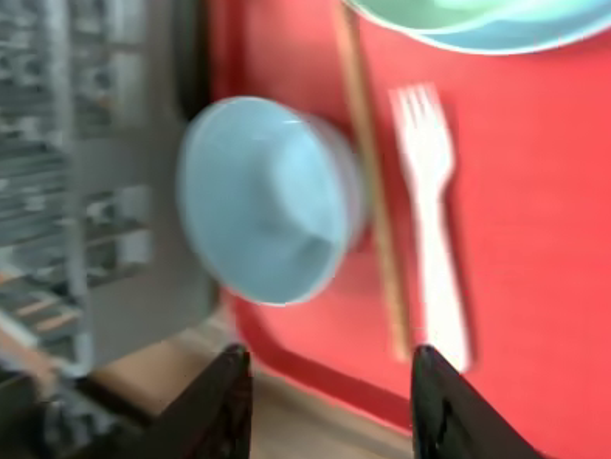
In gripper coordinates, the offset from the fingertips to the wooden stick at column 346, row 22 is 0.3 in to the right, 1.4 in up and 8.5 in forward.
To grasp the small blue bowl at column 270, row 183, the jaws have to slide left.
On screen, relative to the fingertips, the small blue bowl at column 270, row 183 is higher.
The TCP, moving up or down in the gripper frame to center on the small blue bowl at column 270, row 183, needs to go 2.6 in down.
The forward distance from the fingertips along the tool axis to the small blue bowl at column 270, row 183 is 9.0 in.
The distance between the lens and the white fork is 10.5 in.
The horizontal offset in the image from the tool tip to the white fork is 1.9 in to the right.
